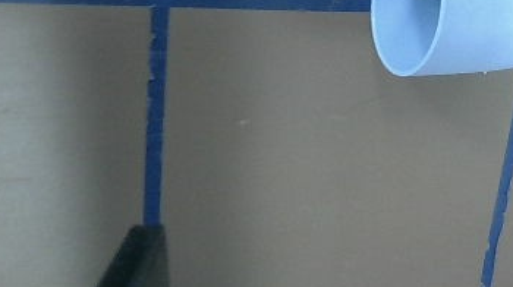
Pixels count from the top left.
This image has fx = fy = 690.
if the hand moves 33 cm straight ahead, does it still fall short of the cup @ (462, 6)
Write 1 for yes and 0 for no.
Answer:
0
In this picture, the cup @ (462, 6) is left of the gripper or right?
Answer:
right
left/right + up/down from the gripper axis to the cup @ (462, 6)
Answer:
right: 5.4 cm and up: 3.1 cm
